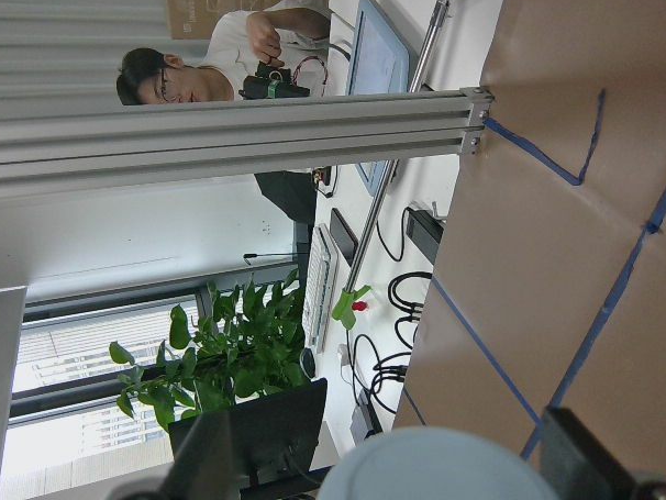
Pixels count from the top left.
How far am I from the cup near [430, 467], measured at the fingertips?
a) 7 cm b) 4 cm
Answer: b
